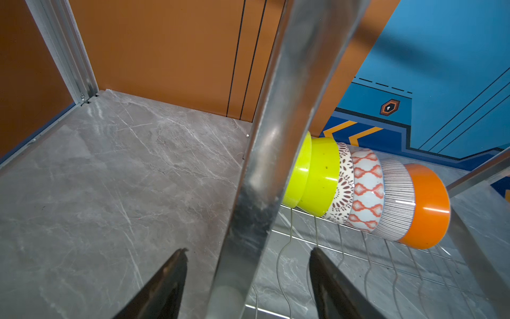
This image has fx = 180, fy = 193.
the orange bowl near (424, 236) lateral offset from the fingertips = 23 centimeters to the right
remaining stroke from fingertips to the orange bowl near (424, 236) = 10 centimeters
